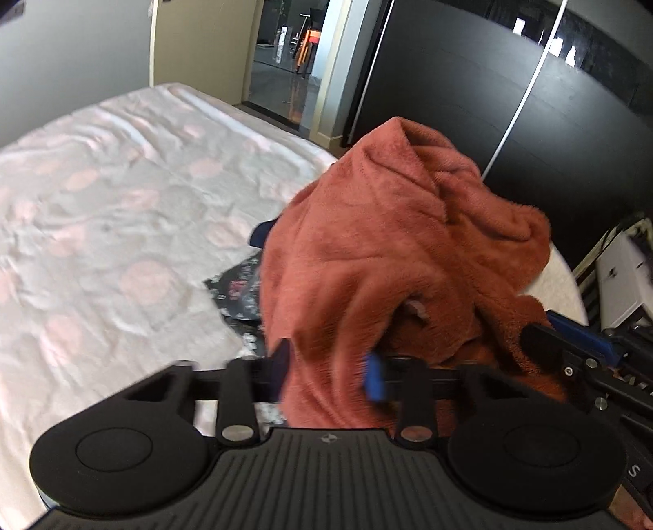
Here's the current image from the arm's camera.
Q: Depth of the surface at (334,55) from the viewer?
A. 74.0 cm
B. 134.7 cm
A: B
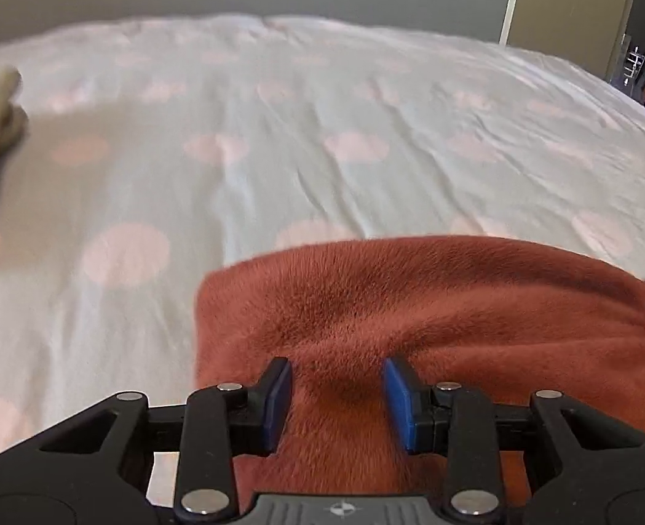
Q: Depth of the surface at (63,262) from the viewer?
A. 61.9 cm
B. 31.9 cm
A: B
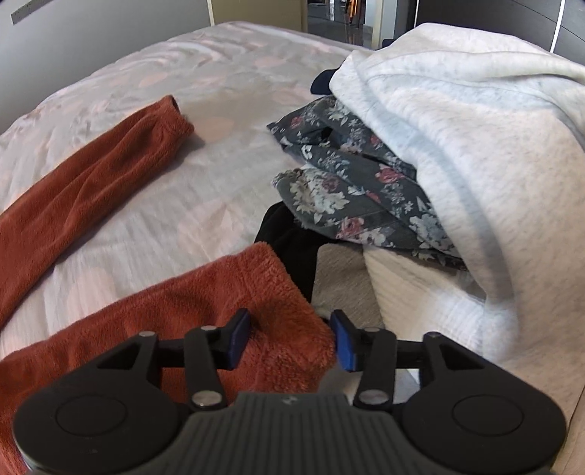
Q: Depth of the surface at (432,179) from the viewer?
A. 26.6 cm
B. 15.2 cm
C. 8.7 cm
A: B
